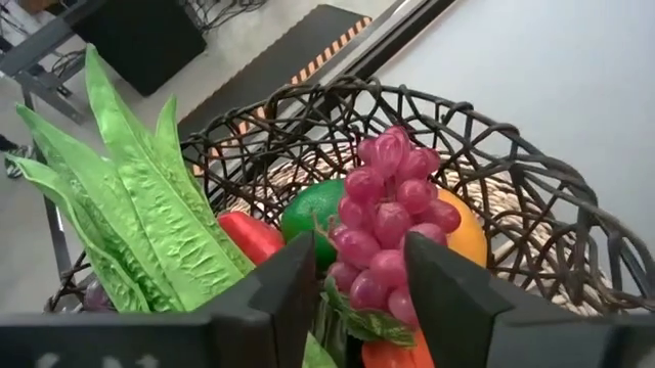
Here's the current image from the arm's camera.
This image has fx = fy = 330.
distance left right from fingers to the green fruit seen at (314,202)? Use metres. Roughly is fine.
Left: 0.02 metres.
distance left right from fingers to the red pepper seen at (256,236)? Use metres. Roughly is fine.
Left: 0.06 metres.
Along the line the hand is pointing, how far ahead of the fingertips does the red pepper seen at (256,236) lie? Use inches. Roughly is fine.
4 inches.
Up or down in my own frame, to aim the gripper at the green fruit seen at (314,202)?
Down.
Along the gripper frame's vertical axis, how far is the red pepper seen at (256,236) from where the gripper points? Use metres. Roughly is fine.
Down: 0.05 metres.
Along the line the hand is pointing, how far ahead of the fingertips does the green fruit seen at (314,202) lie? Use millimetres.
109 millimetres.
